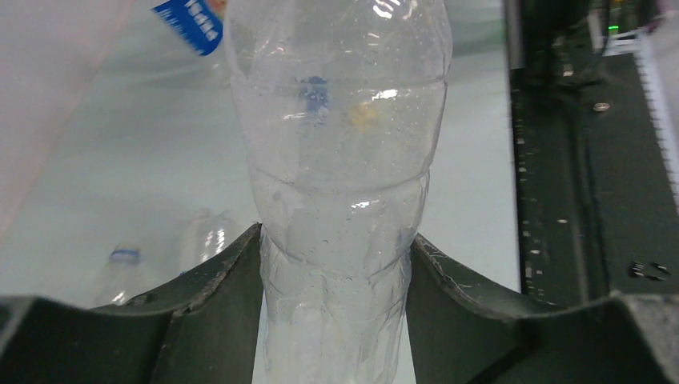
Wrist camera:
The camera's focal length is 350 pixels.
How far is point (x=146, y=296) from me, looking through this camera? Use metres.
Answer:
The depth is 0.081 m.
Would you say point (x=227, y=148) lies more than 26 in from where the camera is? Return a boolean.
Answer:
False
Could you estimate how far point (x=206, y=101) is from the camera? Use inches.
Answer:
Around 20.4 in.
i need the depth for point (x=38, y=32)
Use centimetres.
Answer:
Estimated at 57.3 cm.
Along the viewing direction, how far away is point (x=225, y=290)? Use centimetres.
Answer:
It's roughly 9.0 cm from the lens.
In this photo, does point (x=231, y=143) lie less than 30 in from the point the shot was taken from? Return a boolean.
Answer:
True
